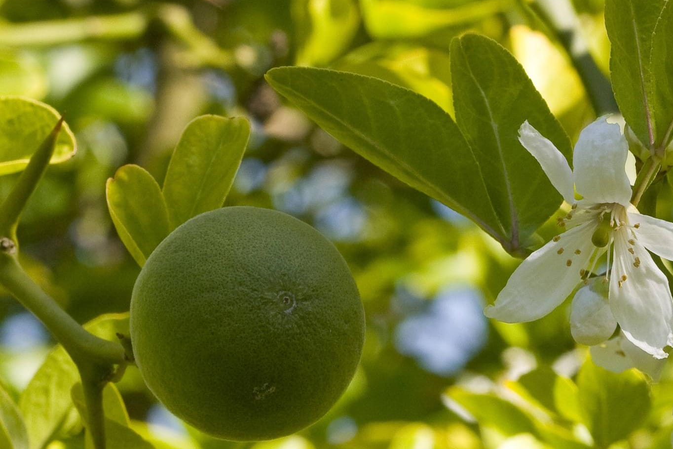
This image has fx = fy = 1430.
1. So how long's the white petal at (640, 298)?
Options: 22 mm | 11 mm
22 mm
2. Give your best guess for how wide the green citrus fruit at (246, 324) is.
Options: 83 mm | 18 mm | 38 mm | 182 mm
38 mm
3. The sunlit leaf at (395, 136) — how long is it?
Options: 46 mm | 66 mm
46 mm
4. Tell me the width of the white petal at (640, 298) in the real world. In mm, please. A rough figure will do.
10 mm.
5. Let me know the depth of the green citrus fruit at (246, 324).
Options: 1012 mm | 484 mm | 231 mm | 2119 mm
231 mm
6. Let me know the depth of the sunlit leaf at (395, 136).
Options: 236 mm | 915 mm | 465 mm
236 mm
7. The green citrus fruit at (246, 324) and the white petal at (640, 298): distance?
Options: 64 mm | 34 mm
64 mm
